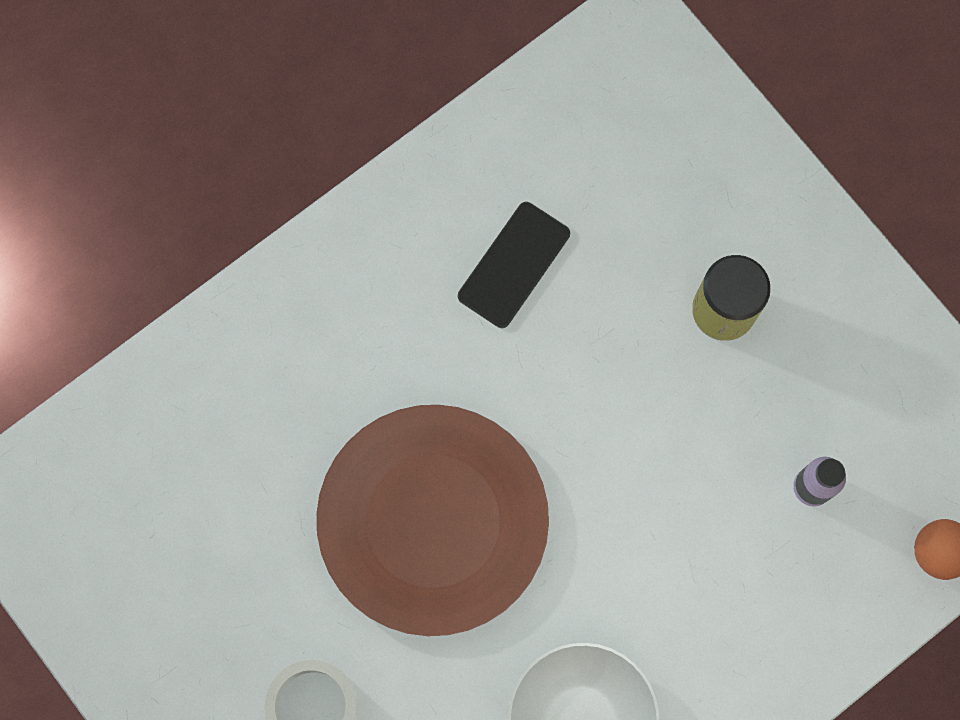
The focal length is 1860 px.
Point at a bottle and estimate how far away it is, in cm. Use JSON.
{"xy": [819, 481], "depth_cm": 199.2}
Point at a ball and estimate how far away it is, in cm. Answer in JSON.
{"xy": [939, 549], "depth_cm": 201.5}
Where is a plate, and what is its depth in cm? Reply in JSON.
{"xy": [432, 520], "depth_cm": 207.8}
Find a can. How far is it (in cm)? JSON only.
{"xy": [731, 297], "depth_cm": 202.5}
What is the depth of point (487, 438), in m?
2.09
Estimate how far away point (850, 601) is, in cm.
206.6
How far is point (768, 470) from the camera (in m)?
2.10
